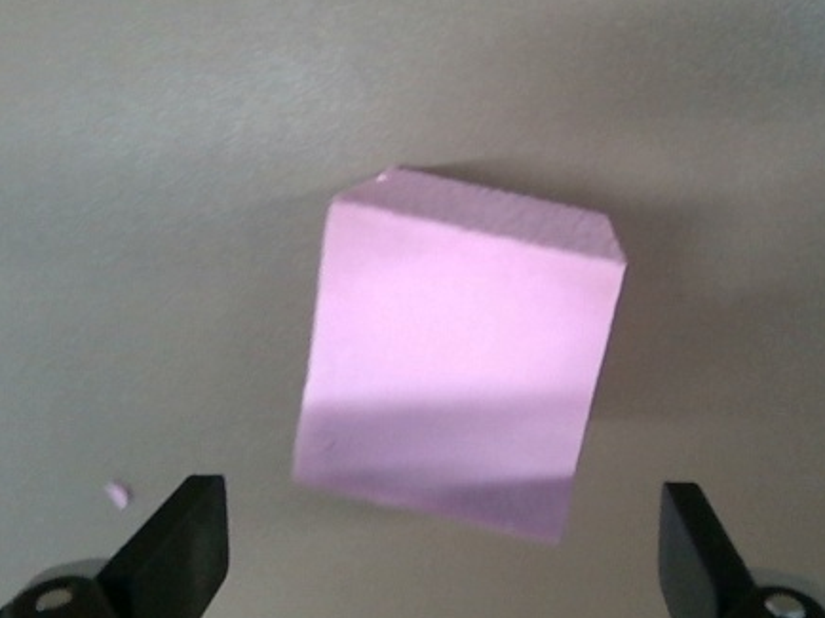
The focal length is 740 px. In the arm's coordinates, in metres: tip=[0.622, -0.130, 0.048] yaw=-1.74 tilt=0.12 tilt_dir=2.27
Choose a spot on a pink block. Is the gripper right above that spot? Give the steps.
Pink block: pixel (466, 303)
Spot straight below the gripper: (468, 423)
Error right in the image: about 0.008 m
Error up in the image: about 0.052 m
Image right, in the arm's axes = (cos(yaw), sin(yaw)) = (cos(-1.74), sin(-1.74)) = (-0.168, -0.986)
Image up, in the arm's axes = (-sin(yaw), cos(yaw)) = (0.986, -0.168)
Move = error right * image right + error up * image up = 0.008 * (-0.168, -0.986) + 0.052 * (0.986, -0.168) = (0.050, -0.017) m
Target = tip + move = (0.622, -0.130) + (0.050, -0.017) = (0.672, -0.147) m
Length of the move = sqrt(0.050^2 + (-0.017)^2) = 0.053 m
Lined up (within 0.02 m)? 0.053 >= 0.02, so no
